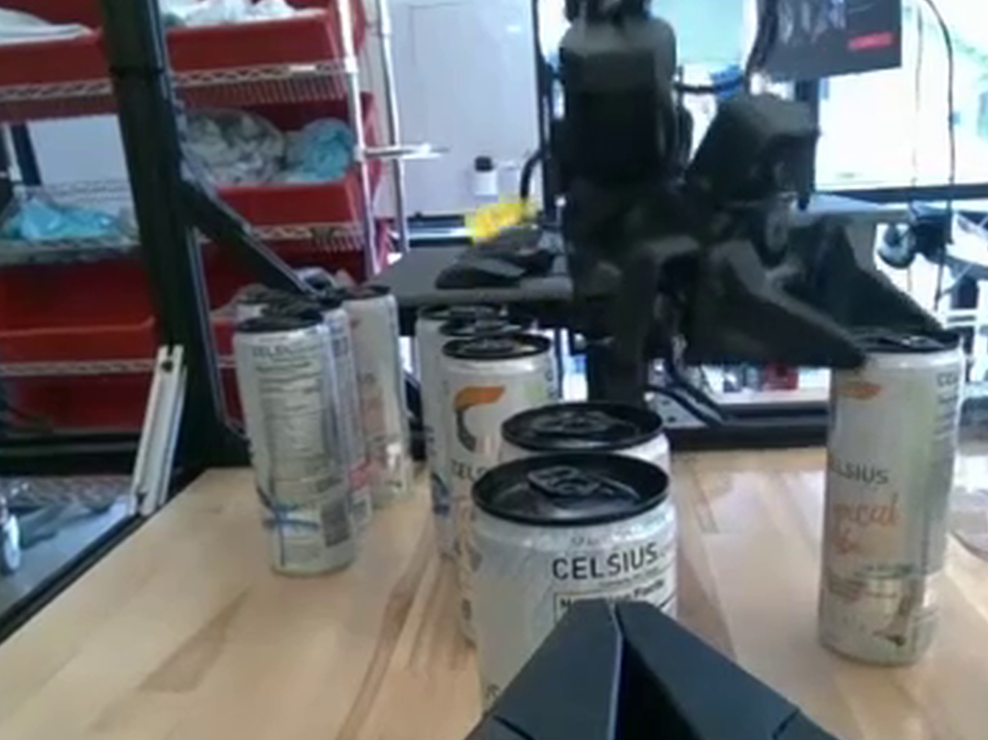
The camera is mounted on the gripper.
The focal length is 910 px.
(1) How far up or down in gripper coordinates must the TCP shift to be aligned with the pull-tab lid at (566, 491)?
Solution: The gripper's vertical error to the pull-tab lid at (566, 491), expressed in its own frame, is 26 mm down.
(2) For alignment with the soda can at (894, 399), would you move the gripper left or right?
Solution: Relative to the end effector, the soda can at (894, 399) falls on the right.
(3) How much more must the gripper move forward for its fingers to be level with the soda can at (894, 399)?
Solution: Along where the gripper points, the separation between its tips and the soda can at (894, 399) is 278 mm.
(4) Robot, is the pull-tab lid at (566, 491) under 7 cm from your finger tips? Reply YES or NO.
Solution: NO
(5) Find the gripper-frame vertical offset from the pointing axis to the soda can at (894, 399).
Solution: The TCP, moving up or down in gripper coordinates to center on the soda can at (894, 399), needs to go 45 mm down.
